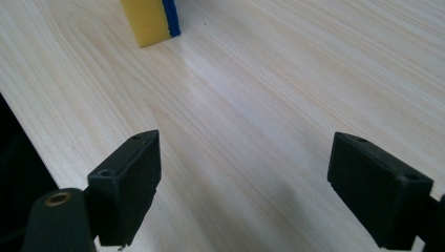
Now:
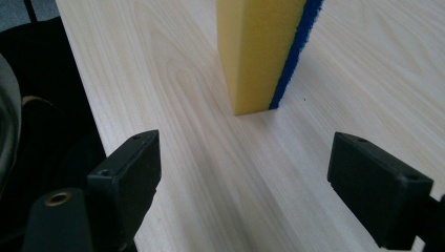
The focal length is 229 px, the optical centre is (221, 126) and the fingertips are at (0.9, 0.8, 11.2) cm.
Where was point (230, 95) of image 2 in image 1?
[133, 32]
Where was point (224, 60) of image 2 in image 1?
out of view
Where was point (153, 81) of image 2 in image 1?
[55, 35]
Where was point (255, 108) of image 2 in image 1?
[158, 38]
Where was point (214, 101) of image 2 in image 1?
[119, 40]
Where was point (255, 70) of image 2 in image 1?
out of view
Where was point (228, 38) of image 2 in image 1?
out of view
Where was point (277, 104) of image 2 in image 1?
[179, 31]
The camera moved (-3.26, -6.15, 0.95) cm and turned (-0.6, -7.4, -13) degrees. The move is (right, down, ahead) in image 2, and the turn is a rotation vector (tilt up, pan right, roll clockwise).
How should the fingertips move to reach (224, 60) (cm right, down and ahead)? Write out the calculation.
Match in image 1: out of view, so can't triangulate
Estimated depth ≈ 16.4 cm
Right of the camera = (x - centre x) * depth / focal length = (224 - 221) * 16.4 / 229 = 0.2 cm
Down from the camera = (y - centre y) * depth / focal length = (60 - 126) * 16.4 / 229 = -4.7 cm
Offset = (right, down, depth) - fingertips = (0.2, -4.7, 16.4) - (0.9, 0.8, 11.2) = (-0.7, -5.5, 5.2) cm
Would closing now pinch that exact spot? no
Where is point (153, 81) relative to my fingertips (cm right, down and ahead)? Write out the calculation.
Match in image 1: (55, 35)
Lens distortion: small
With the camera's turn undone = (55, 35) rotated by (0.6, 7.4, 13) degrees = (118, 10)
Parallax in y = 10 - 81 = -71 px
Pixels from centre = 10 - 126 = -116 px
Depth = (focal length * move down - pixels from centre * move ahead) / parallax = (229 * (-6.15) - (-116) * 0.95) / (-71) = (-1408.35 - (-110.2)) / (-71) = -1298.15 / (-71) = 18.3 cm
Right of the camera = (x - centre x) * depth / focal length = (153 - 221) * 18.3 / 229 = -5.4 cm
Down from the camera = (y - centre y) * depth / focal length = (81 - 126) * 18.3 / 229 = -3.6 cm
Offset = (right, down, depth) - fingertips = (-5.4, -3.6, 18.3) - (0.9, 0.8, 11.2) = (-6.3, -4.4, 7.1) cm
Would closing now pinch that exact spot? no
